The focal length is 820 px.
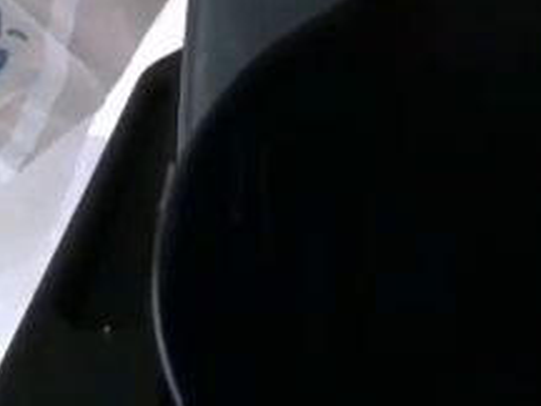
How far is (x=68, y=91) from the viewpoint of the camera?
0.849ft

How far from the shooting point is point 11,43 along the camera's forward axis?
26.3 cm

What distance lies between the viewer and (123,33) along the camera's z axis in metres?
0.24

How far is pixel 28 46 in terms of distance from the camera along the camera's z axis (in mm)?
260

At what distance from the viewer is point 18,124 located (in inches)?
10.60
